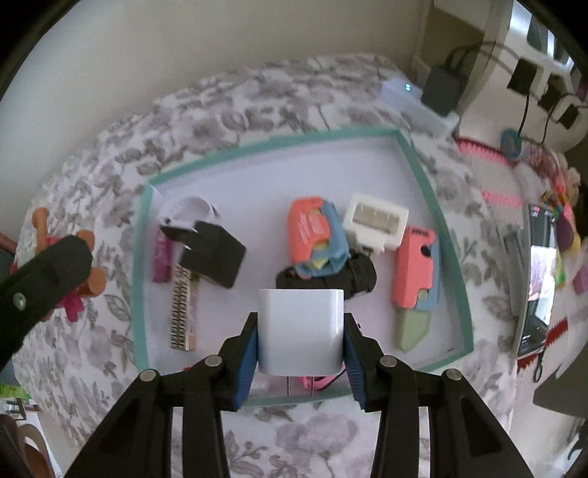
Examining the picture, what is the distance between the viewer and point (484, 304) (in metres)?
0.171

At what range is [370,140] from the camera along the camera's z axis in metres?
0.217

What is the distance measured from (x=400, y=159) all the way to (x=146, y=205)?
291 mm

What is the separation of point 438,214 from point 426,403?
0.552ft

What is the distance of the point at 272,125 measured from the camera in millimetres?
254

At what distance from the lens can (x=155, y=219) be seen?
224 mm

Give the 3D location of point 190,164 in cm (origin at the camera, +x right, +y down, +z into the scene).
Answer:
(-11.8, -10.4, 21.2)

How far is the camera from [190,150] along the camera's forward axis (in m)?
0.258

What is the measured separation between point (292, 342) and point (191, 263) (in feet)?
0.325

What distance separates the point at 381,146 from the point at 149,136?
36.8 centimetres

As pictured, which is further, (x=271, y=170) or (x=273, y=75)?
(x=273, y=75)

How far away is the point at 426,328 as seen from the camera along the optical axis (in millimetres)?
161

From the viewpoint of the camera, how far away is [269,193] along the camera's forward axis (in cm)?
22.2

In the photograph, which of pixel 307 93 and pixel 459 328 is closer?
pixel 459 328

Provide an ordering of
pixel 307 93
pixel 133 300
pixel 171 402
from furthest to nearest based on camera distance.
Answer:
pixel 307 93 > pixel 133 300 > pixel 171 402

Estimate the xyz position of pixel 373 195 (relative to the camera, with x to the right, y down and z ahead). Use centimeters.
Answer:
(7.5, -6.4, 21.1)

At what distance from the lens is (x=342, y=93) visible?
26.6cm

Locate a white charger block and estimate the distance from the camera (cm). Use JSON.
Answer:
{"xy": [300, 331], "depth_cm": 9.9}
